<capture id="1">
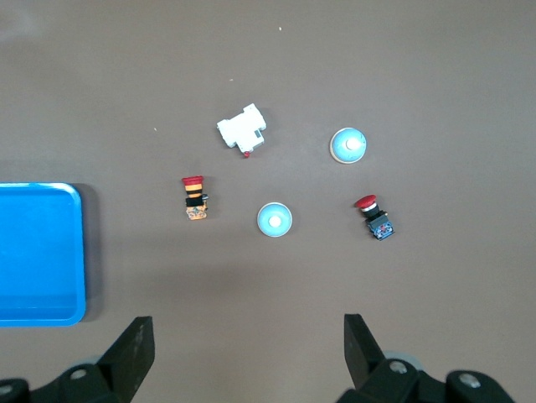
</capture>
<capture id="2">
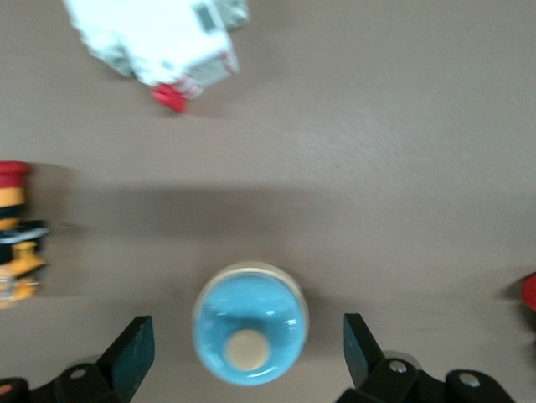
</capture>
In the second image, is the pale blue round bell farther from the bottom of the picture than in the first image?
No.
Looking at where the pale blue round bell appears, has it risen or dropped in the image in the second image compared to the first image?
Dropped.
